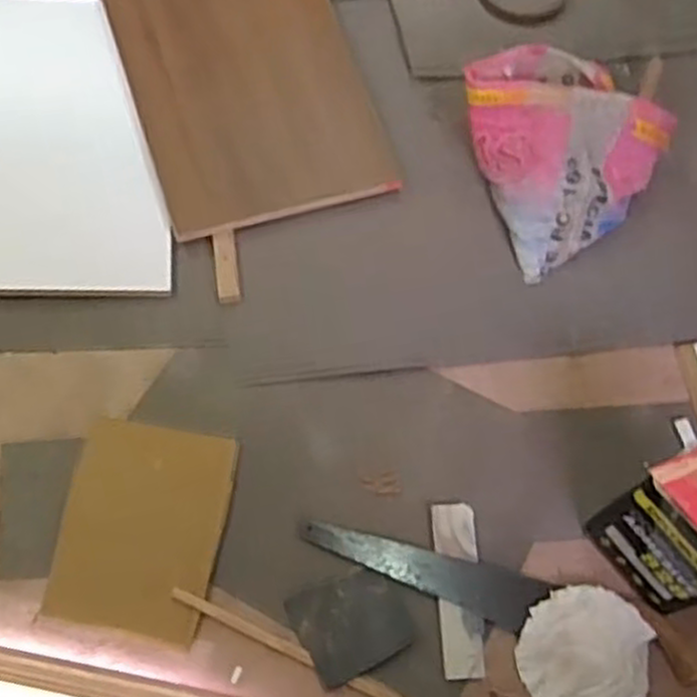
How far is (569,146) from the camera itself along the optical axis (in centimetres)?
124.9

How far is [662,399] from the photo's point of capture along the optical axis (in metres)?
1.21

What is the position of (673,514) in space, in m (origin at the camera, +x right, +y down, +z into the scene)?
(0.371, 0.192, 0.914)

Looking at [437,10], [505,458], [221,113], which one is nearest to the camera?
[505,458]

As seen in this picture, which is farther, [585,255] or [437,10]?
[437,10]

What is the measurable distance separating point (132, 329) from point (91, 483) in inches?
10.07

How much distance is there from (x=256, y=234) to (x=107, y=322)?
268 mm

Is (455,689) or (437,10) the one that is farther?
(437,10)

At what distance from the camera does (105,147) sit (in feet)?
4.32

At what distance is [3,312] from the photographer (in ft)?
3.90

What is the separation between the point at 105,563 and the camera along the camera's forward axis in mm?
1038

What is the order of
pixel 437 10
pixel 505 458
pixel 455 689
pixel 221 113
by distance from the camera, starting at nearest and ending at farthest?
pixel 455 689 < pixel 505 458 < pixel 221 113 < pixel 437 10

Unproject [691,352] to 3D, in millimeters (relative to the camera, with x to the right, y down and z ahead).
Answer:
(514, 10, 1236)

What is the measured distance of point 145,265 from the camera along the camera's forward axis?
4.089 ft

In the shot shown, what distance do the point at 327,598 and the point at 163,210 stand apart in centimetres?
65.4

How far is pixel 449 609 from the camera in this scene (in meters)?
1.04

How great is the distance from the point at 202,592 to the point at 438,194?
0.72m

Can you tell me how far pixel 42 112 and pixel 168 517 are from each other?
28.01 inches

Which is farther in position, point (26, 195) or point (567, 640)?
point (26, 195)

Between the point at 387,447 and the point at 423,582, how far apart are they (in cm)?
20.1

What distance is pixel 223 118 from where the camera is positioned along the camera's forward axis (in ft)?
4.32

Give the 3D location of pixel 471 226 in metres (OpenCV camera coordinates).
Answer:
(0.194, -0.189, 1.319)

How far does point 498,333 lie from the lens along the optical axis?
1240 millimetres
